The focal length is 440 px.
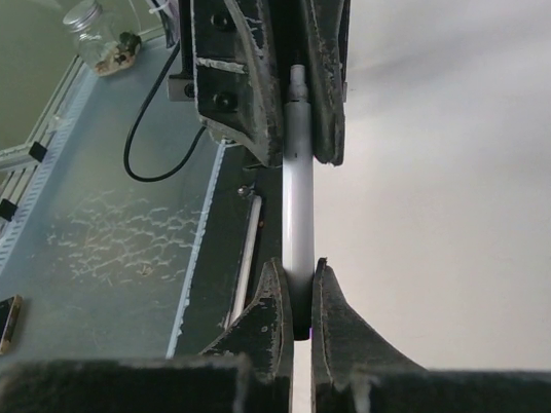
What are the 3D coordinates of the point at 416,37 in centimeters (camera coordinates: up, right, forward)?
(22.0, 18.4, 57.0)

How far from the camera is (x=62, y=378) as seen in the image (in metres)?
0.035

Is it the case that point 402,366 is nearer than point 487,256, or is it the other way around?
point 402,366

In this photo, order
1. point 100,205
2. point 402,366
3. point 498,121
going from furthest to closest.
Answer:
point 100,205
point 498,121
point 402,366

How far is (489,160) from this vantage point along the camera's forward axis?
16.55 inches

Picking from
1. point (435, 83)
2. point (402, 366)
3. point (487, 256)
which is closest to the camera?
point (402, 366)

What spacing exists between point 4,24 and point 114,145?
124.8cm

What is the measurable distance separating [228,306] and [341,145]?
352 millimetres

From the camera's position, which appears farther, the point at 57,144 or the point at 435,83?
the point at 57,144

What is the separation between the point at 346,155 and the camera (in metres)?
0.506

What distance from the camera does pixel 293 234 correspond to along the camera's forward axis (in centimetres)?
13.0

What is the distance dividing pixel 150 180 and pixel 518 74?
0.478 m

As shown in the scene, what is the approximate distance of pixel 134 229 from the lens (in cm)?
58.7

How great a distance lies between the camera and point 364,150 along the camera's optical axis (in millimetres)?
500

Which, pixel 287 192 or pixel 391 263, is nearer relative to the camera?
pixel 287 192

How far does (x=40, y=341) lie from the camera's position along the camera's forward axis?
543 mm

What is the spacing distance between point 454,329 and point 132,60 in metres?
0.747

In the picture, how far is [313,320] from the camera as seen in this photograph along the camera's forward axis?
0.310 feet

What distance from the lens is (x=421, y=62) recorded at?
1.772ft

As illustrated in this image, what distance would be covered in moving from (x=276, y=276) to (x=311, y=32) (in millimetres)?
73

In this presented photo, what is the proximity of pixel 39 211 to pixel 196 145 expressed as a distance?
281mm

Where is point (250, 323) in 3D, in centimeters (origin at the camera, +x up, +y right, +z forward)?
(-2.5, -0.5, 9.4)

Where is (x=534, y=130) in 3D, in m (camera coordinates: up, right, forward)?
(0.074, 0.254, 0.418)
